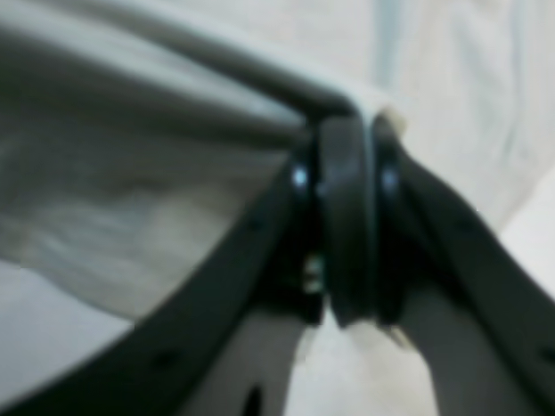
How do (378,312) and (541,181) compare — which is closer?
(378,312)

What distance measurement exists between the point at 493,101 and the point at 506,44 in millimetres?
23

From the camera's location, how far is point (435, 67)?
0.571 ft

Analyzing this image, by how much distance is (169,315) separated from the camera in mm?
69

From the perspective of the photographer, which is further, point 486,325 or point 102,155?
point 102,155

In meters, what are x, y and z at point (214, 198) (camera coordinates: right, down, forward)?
(-0.018, -0.003, 0.153)

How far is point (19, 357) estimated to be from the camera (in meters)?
0.169

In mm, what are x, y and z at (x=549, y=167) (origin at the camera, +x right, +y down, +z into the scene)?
(112, -17, 185)

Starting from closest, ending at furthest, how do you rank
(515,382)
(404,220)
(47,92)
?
(515,382)
(404,220)
(47,92)

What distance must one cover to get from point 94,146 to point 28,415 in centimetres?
10.6

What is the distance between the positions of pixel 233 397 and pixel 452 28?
0.516 ft

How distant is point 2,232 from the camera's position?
156 mm

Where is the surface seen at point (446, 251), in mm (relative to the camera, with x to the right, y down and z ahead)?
(27, 7, 75)

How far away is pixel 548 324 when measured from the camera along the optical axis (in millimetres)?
59

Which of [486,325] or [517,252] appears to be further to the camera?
[517,252]

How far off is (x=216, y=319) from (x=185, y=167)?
0.290ft

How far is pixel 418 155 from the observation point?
0.584 ft

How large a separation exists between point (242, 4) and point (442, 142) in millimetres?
87

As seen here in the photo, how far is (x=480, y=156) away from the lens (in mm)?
181

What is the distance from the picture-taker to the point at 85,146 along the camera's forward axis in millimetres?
149

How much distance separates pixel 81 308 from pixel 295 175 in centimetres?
9.6

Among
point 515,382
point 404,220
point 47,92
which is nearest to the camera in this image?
point 515,382

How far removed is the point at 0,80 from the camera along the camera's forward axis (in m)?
0.143
